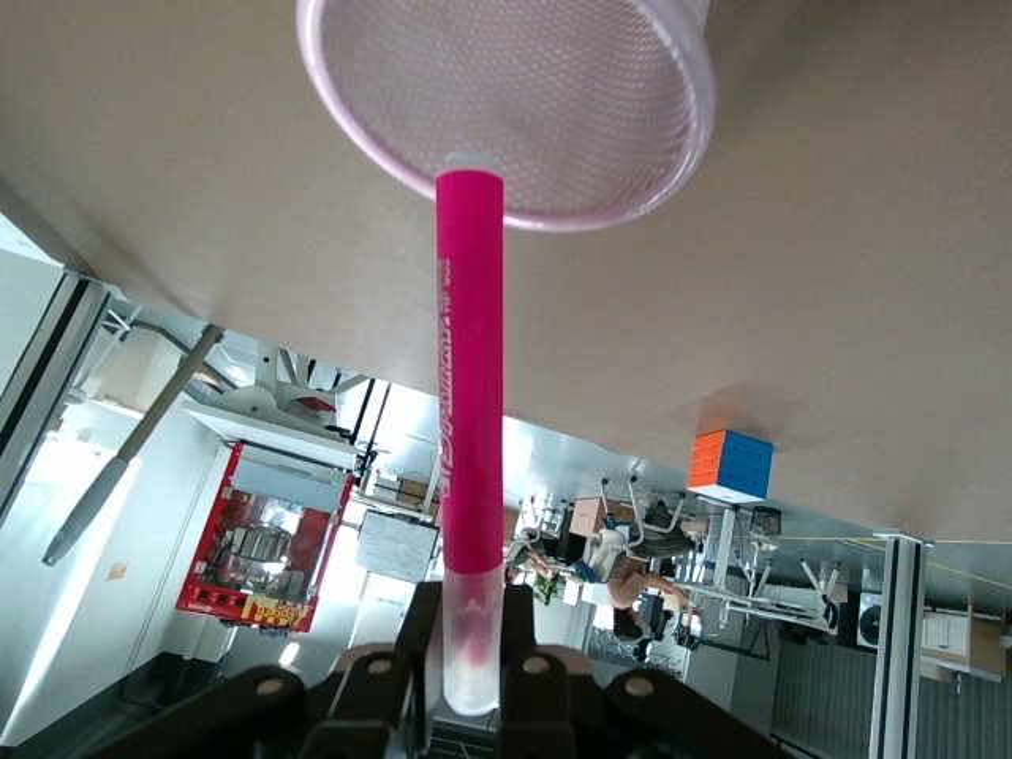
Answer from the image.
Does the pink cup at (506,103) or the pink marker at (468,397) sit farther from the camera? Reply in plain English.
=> Of the pink cup at (506,103) and the pink marker at (468,397), the more distant from the viewpoint is the pink cup.
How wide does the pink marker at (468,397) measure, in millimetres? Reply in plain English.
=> The real width of the pink marker at (468,397) is roughly 14 mm.
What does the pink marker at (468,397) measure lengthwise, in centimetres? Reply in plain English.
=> In real life, the pink marker at (468,397) is about 12.4 cm long.
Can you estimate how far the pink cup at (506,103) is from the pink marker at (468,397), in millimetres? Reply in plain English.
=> Taking depth into account, the pink marker at (468,397) and the pink cup at (506,103) are 94 mm apart.
